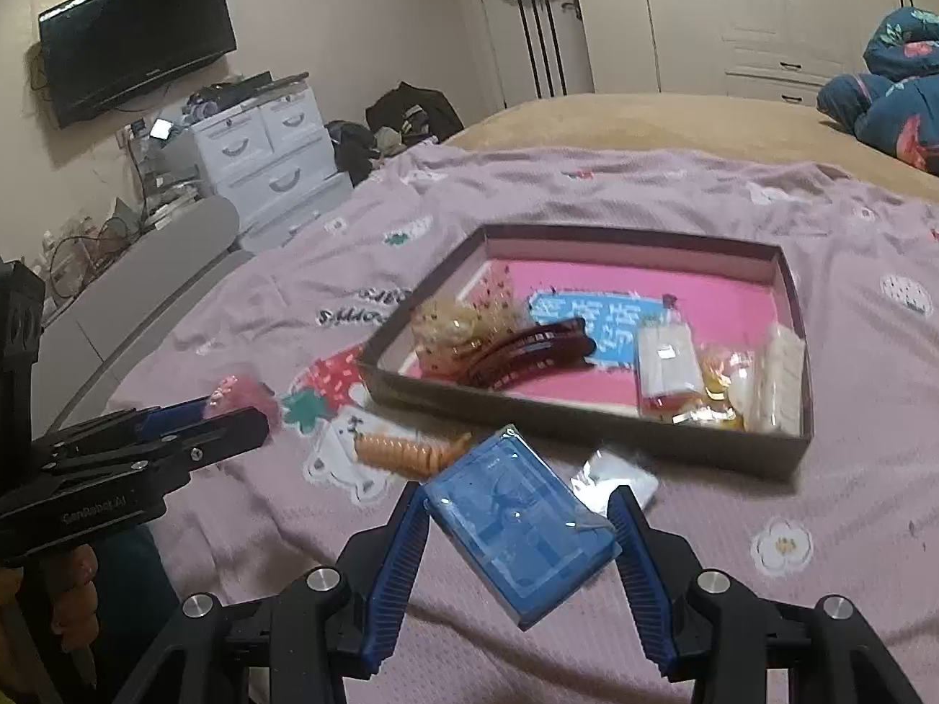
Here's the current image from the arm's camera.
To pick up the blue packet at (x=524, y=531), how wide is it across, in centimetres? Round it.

3 cm.

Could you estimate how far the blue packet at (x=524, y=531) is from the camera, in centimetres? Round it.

10 cm.

